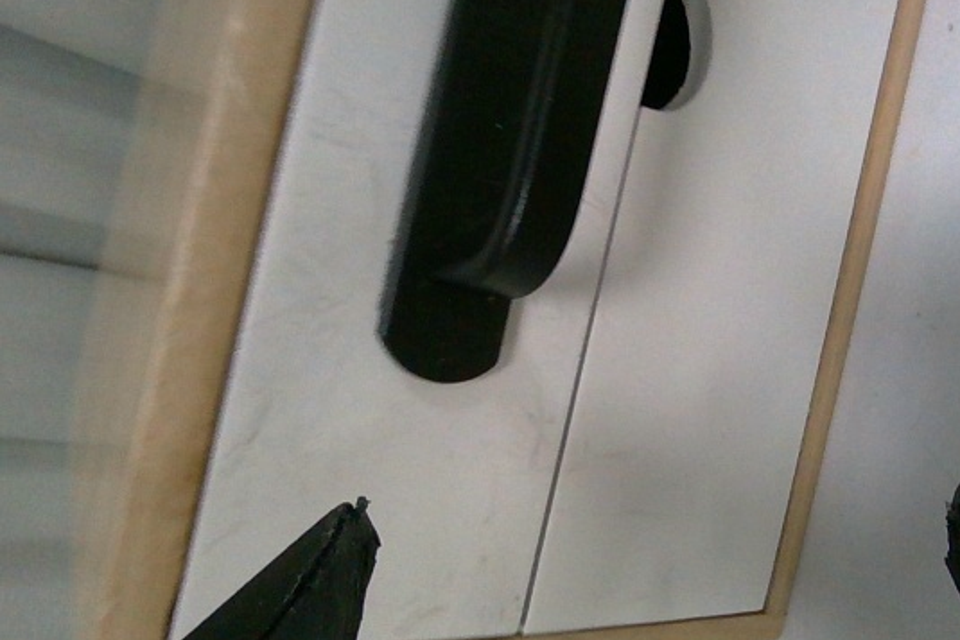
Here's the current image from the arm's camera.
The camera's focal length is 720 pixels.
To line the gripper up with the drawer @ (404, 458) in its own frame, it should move 44 millimetres to the left and 28 millimetres down.
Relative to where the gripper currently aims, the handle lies 20 millimetres to the left and 40 millimetres up.
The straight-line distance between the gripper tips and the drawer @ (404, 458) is 66 millimetres.
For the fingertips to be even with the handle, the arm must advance 56 millimetres.
